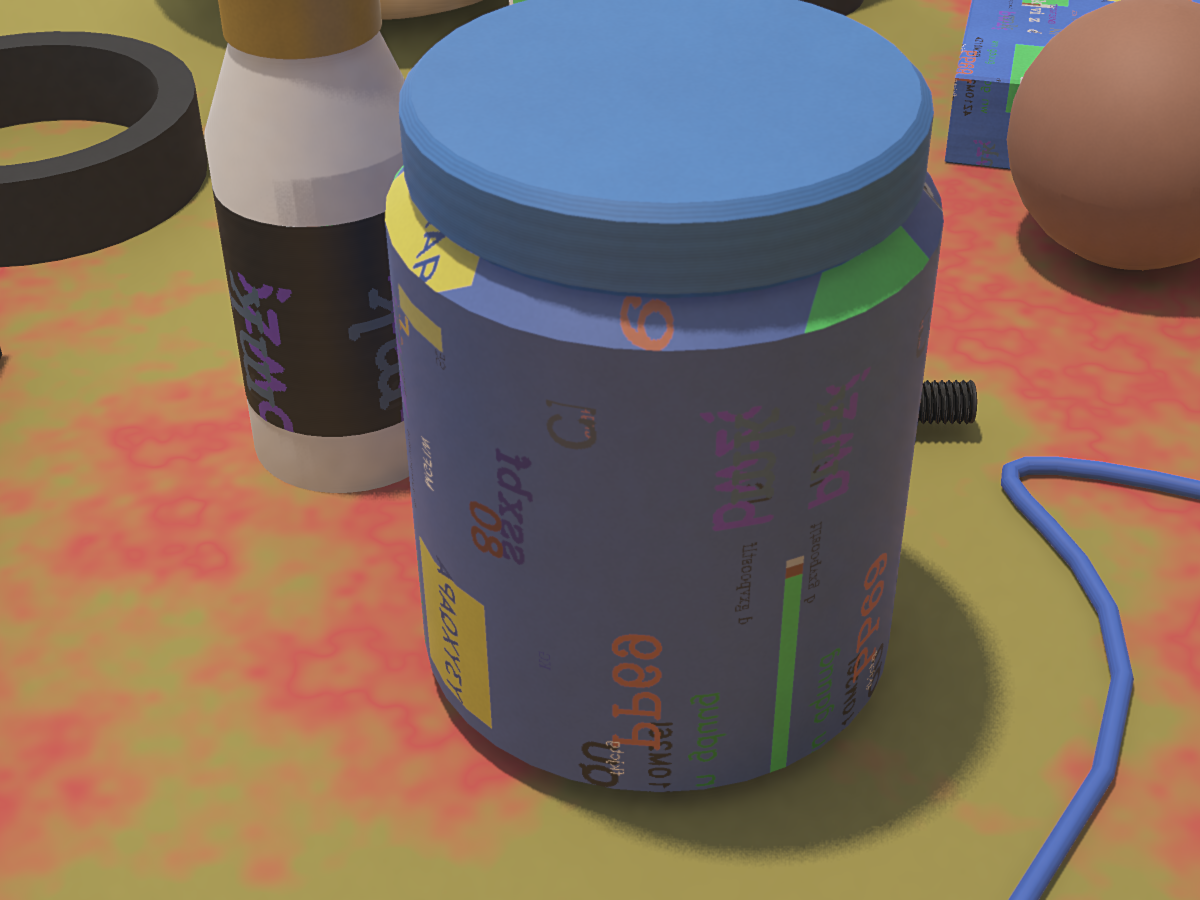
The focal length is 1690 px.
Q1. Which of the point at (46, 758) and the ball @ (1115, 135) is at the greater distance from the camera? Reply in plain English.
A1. The ball @ (1115, 135) lies farther out.

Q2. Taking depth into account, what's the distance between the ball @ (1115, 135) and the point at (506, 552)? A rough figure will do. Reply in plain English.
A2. Straight line: 21cm.

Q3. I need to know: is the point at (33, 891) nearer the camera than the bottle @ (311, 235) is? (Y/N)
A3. Y

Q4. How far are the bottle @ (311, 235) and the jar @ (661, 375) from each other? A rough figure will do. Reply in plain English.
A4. My estimate is 11cm.

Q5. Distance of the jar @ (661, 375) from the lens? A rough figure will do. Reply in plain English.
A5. Approximately 24cm.

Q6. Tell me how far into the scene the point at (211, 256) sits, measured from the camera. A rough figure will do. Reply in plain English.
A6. Looks like 44cm.

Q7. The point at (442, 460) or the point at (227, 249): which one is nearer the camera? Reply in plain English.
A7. Should be the point at (442, 460).

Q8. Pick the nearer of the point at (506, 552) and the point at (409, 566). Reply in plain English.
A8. That would be the point at (506, 552).

